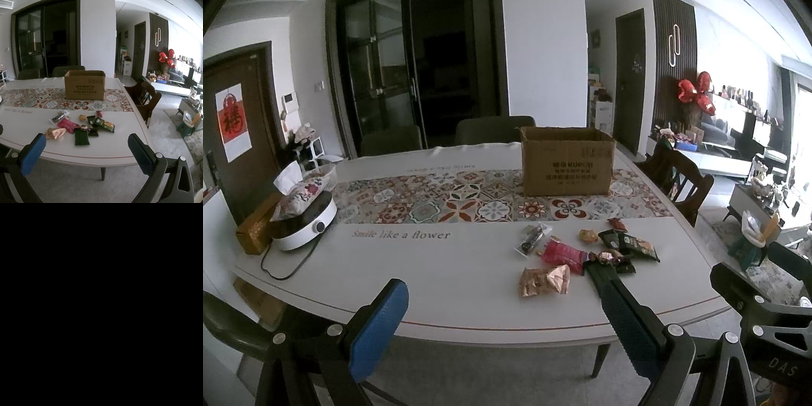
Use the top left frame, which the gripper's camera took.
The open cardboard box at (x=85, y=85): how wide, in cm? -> Looks like 22.9 cm.
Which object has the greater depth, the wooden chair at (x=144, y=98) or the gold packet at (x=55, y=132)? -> The wooden chair is more distant.
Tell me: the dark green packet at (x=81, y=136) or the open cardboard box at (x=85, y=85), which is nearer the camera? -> I'd say the dark green packet.
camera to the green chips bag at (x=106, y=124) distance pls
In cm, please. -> About 40.4 cm from the camera.
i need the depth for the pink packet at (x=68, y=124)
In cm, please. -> It's 40.6 cm away.
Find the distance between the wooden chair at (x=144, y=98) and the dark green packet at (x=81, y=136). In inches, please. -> Somewhere around 27.0 in.
